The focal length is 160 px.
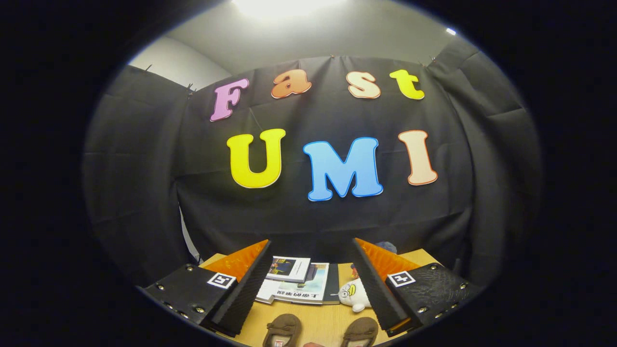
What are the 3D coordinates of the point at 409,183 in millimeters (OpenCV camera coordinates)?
(454, 23, 656)

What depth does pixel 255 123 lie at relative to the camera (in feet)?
2.57

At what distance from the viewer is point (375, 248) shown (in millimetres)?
117

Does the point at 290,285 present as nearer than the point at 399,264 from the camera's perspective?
No

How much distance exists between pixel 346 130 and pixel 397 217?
53.5 cm

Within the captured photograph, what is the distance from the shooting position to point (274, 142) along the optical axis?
75.8cm

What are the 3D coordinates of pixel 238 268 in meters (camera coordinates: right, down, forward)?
(-0.051, 0.069, 0.082)

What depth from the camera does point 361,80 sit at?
73.7 cm

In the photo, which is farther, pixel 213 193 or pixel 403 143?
pixel 213 193

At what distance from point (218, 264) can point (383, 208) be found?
0.71 m

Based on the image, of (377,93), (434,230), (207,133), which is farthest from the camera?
(207,133)

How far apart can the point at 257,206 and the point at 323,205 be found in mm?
326

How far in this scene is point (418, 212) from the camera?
637 millimetres

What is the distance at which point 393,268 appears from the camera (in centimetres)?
8.0

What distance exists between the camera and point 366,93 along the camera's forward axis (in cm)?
72.6

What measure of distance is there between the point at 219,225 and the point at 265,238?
0.30 meters

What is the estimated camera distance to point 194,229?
0.79 meters

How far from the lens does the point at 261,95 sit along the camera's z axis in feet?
2.61

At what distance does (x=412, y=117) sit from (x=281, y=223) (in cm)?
94.0

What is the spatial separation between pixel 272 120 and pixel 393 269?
86.1 cm

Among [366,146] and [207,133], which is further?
[207,133]

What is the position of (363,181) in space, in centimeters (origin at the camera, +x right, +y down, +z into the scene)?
(22.3, 0.9, 69.1)

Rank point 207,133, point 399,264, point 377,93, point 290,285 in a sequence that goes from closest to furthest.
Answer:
point 399,264 → point 290,285 → point 377,93 → point 207,133
